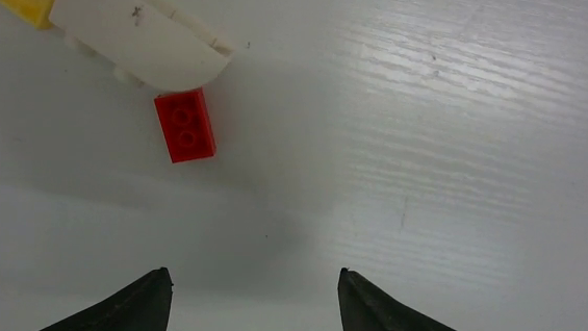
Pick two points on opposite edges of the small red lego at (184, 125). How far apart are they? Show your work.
Actual span: about 1.8 cm
Opposite edges: (163, 131), (208, 120)
Span in pixels = sqrt((208 - 163)^2 + (131 - 120)^2) = 46 px
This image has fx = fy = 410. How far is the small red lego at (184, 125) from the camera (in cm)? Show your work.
Distance from the camera = focal length * actual span / span in pixels = 410 * 1.8 / 46 = 16.0 cm
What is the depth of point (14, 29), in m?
0.141
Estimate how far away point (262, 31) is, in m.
0.140
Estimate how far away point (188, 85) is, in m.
0.119
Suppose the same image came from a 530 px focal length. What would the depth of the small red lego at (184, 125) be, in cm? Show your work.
Distance from the camera = focal length * actual span / span in pixels = 530 * 1.8 / 46 = 20.7 cm
